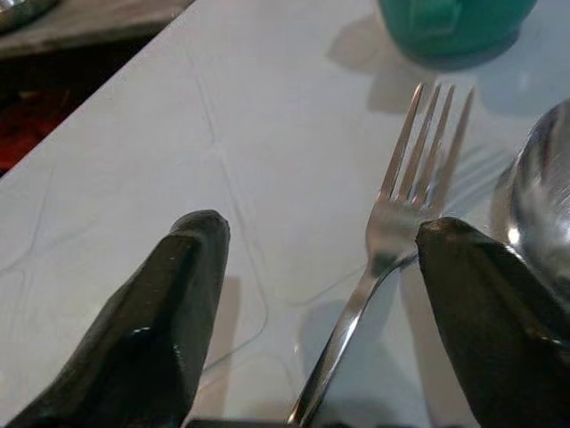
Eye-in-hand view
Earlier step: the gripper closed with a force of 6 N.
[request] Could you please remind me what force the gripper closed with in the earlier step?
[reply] The gripper closed with a force of 6 N.
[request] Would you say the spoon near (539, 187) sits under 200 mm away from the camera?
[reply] Yes
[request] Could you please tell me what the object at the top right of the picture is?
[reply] A green cup
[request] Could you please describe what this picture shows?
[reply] Two dark gripper fingers reach over a white, grey-veined surface holding a metal fork, a green cup and a shiny, rounded metal object.
